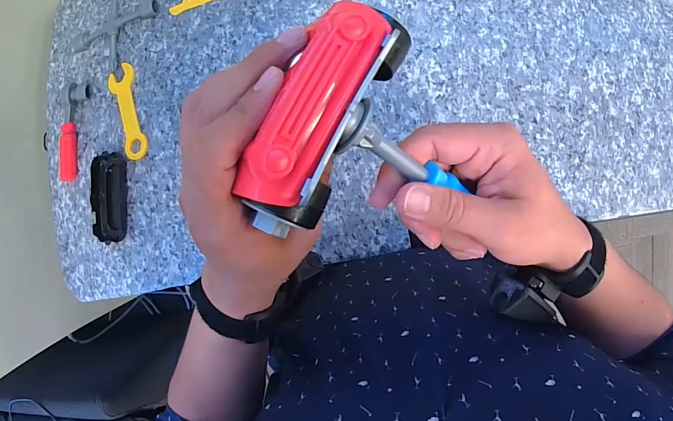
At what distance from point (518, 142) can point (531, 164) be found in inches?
0.60

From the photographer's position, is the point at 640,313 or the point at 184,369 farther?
the point at 184,369

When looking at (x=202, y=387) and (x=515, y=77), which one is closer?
(x=202, y=387)

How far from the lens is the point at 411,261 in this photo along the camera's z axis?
0.377 m

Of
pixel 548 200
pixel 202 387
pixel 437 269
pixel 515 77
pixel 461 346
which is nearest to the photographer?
pixel 548 200

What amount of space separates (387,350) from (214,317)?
5.16 inches

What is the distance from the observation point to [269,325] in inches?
11.28

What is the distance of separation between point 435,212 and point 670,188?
1.531ft

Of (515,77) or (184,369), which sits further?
(515,77)

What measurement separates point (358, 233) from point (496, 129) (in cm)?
24.9

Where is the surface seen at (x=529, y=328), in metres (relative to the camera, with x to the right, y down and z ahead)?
(0.139, 0.085, 0.243)

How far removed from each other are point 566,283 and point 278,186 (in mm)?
211

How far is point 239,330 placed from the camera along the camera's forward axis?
26.9cm

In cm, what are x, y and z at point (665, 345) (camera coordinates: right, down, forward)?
(29.6, 11.7, 23.6)

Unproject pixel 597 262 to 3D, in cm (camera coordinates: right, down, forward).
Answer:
(18.7, 3.3, 22.8)

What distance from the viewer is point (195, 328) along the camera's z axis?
0.310 metres

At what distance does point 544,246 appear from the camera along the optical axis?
20.9cm

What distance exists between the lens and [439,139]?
0.683 ft

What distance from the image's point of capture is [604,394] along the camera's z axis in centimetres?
17.1

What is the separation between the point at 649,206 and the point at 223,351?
0.556 meters

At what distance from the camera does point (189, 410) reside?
31.0 centimetres

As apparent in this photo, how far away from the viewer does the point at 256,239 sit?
0.199 meters

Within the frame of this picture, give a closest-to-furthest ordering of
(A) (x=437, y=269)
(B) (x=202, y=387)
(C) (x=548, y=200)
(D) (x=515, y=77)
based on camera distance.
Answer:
(C) (x=548, y=200) < (B) (x=202, y=387) < (A) (x=437, y=269) < (D) (x=515, y=77)
